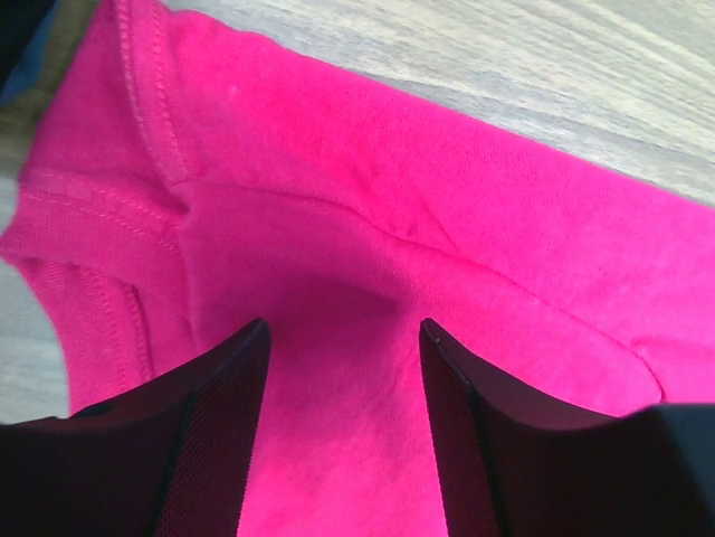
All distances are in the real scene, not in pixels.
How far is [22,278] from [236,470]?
9.6cm

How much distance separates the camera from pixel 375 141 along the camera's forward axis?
0.149 meters

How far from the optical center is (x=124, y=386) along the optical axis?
0.496 ft

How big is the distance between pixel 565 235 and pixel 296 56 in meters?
0.119

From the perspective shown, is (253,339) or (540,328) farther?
(540,328)

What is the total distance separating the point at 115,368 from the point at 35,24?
104 millimetres

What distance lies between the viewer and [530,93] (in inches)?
6.24

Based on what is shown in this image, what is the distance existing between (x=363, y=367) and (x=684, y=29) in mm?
177

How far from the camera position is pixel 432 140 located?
0.154 meters

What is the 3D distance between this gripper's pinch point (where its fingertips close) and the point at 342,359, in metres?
0.022

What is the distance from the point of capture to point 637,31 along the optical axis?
161 mm

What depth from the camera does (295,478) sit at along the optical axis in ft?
0.562

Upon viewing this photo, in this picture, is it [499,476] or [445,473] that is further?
[445,473]

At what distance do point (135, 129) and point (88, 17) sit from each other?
0.110 feet

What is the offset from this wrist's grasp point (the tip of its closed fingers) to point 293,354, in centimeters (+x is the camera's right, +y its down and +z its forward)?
(-1.9, 1.3, 1.1)

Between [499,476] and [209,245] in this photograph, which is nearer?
[499,476]

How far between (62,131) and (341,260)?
9.4 cm

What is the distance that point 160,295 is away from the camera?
0.146 meters

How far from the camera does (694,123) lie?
0.572 feet

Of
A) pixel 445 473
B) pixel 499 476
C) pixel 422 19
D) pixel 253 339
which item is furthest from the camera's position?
pixel 422 19

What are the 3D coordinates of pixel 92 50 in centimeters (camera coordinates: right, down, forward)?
(-7.8, -6.5, 12.5)

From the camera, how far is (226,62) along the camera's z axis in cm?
13.5

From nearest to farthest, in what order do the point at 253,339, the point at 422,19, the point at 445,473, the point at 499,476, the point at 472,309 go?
the point at 499,476
the point at 445,473
the point at 253,339
the point at 422,19
the point at 472,309

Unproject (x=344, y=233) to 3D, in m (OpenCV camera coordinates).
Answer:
(-0.006, -0.014, 0.152)

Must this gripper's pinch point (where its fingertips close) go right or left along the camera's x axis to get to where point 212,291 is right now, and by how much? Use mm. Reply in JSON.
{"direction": "left", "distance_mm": 44}

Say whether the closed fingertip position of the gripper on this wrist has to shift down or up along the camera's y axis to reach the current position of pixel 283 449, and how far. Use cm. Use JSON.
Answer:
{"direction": "down", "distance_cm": 5.1}

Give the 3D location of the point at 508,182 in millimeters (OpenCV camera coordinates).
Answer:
(55, -34, 163)
